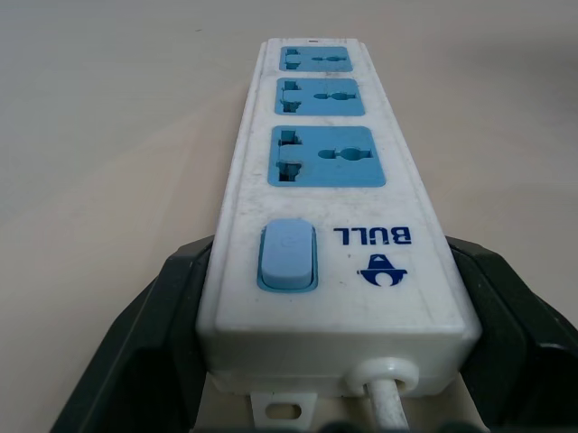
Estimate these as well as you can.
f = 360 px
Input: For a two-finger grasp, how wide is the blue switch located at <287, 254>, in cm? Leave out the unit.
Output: 1.2
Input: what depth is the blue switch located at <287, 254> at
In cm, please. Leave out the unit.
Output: 7.6
